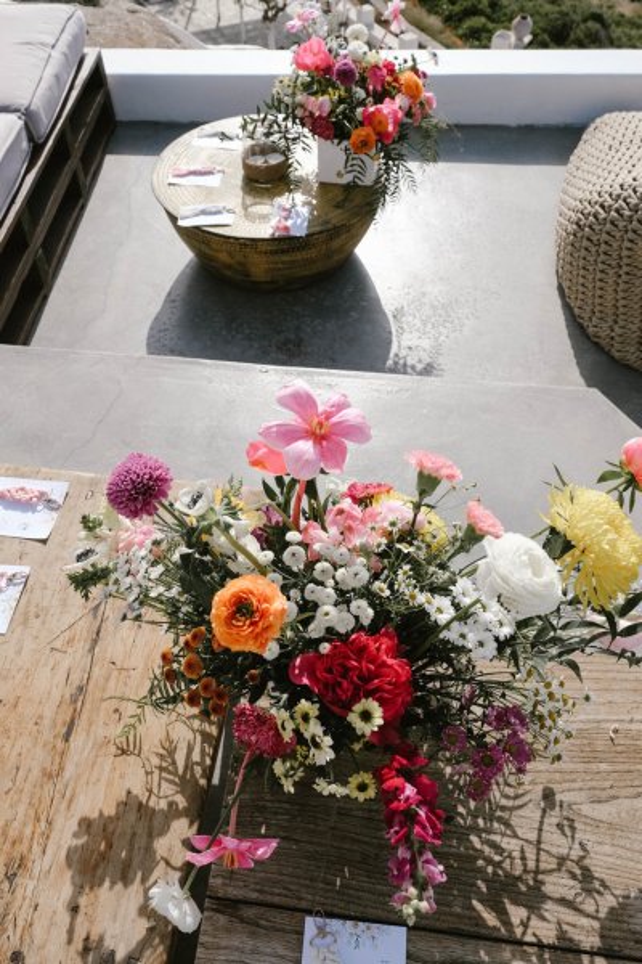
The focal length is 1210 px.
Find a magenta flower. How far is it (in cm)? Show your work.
Location: (315, 431)
Edges: (262, 426), (369, 437)
Size in the image = √((369 - 262)² + (437 - 426)²) = 108 px
Real size ≈ 9.1 cm
Depth = focal length × real size / size in the image = 1210 × 9.1 / 108 = 102.0 cm
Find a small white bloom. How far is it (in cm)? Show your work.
Location: (519, 575)
Edges: (483, 540), (556, 608)
Size in the image = √((556 - 483)² + (608 - 540)²) = 100 px
Real size ≈ 8.1 cm
Depth = focal length × real size / size in the image = 1210 × 8.1 / 100 = 98.0 cm
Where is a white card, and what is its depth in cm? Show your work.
Location: (352, 942)
Edges: (304, 939), (405, 945)
Size in the image = √((405 - 304)² + (945 - 939)²) = 101 px
Real size ≈ 9.6 cm
Depth = focal length × real size / size in the image = 1210 × 9.6 / 101 = 115.0 cm
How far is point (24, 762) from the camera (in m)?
1.281
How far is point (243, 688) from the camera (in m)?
1.105
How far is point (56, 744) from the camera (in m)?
1.295
